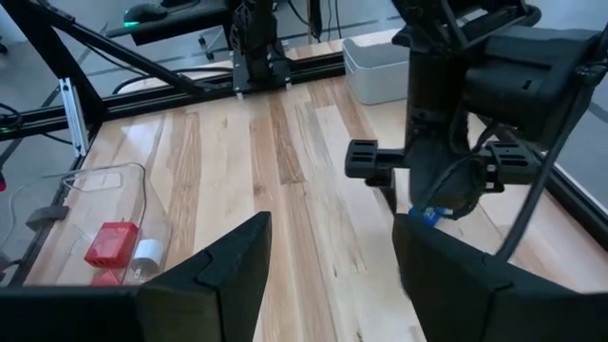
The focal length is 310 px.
depth separation the spot at pixel (332, 261) to the spot at pixel (216, 161): 15.4 cm
the spot at pixel (332, 105) camera distance: 60.9 cm
the spot at pixel (329, 145) z distance from camera: 53.1 cm
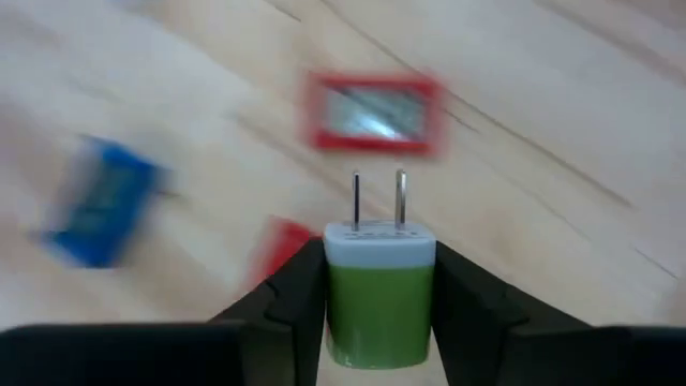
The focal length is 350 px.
the spot at pixel (389, 146) camera distance: 17.3 cm
the spot at pixel (629, 256) z distance from camera: 15.1 cm
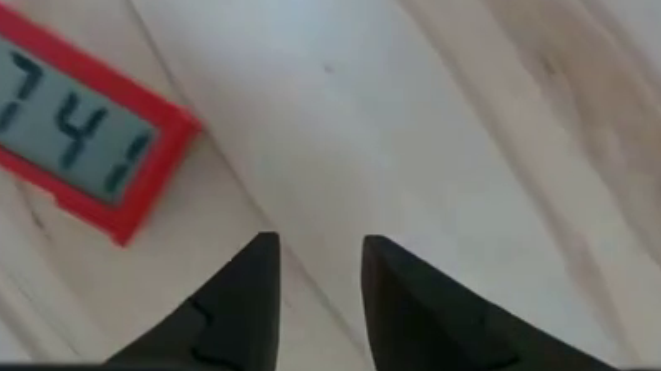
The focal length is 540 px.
the spot at pixel (37, 235) camera distance: 12.9 cm
the spot at pixel (342, 59) z distance from camera: 13.4 cm
